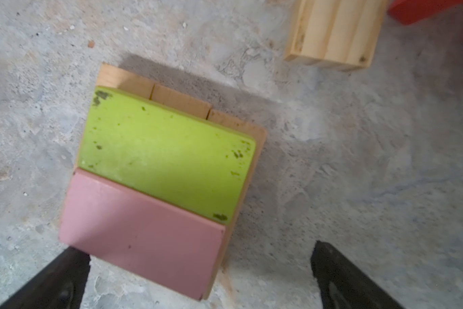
- How far should you strafe to line up with the green brick near [167, 152]? Answer in millimeters.
- left 10 mm
- How far forward until the jaws are level with the green brick near [167, 152]? Answer in millimeters.
- ~6 mm
- Gripper-frame vertical error to the pink brick near [142, 233]? Answer in millimeters.
- up 17 mm
- the depth at the pink brick near [142, 233]? Answer in millimeters.
- ~84 mm
- gripper to the pink brick near [142, 233]: go left or go right?
- left
